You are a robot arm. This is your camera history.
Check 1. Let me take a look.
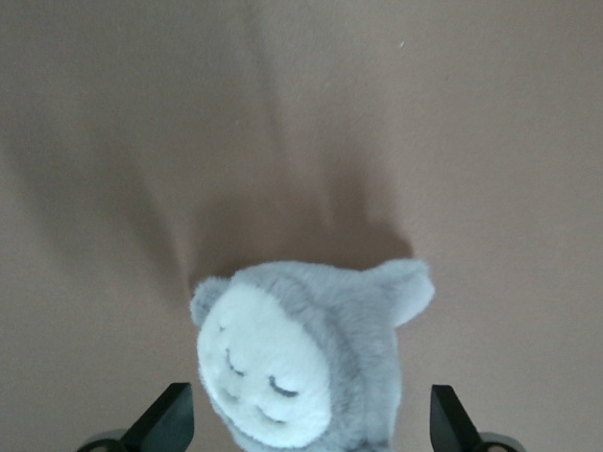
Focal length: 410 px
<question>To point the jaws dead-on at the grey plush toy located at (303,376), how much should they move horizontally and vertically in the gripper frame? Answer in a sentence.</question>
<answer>To face the grey plush toy located at (303,376) head-on, the hand should translate 0.1 centimeters left and 2.3 centimeters up.</answer>
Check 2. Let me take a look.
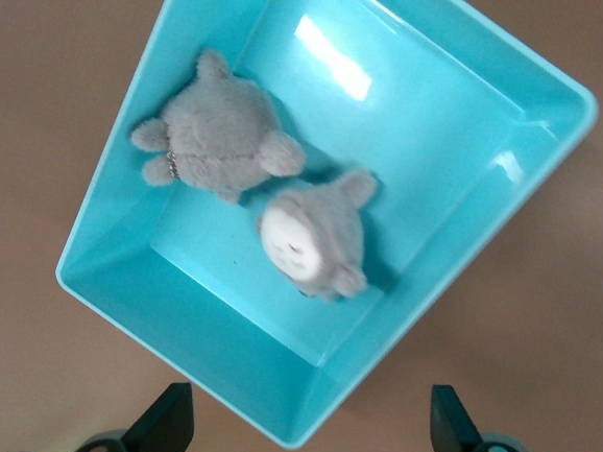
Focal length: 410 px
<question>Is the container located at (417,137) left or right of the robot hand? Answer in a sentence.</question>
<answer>The lateral correction needed for the container located at (417,137) is to the right.</answer>
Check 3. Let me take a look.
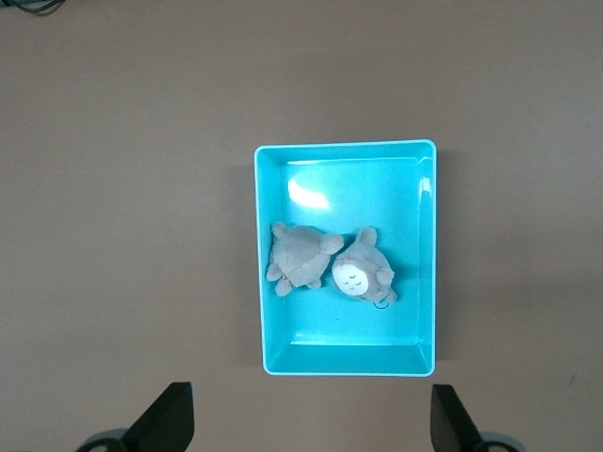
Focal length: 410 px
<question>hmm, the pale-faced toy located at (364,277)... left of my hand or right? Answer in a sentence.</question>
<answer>Aligning the TCP with the pale-faced toy located at (364,277) requires a shift to the right.</answer>
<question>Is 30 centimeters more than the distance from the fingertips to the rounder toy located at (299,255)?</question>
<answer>no</answer>
